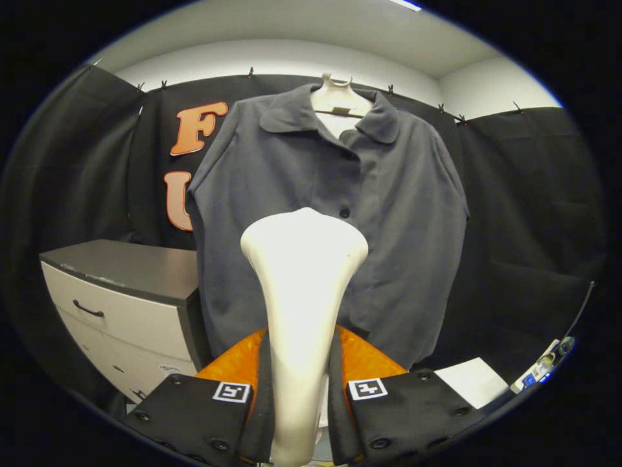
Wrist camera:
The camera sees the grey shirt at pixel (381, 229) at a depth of 32cm.
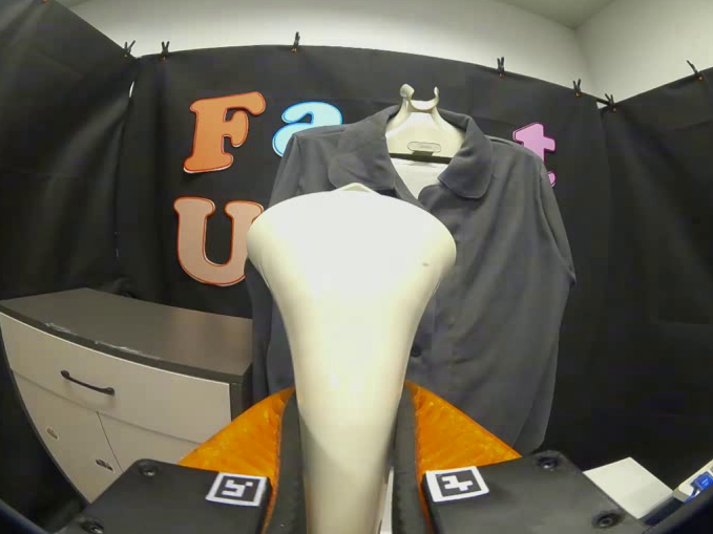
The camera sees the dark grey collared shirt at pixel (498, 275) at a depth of 46cm.
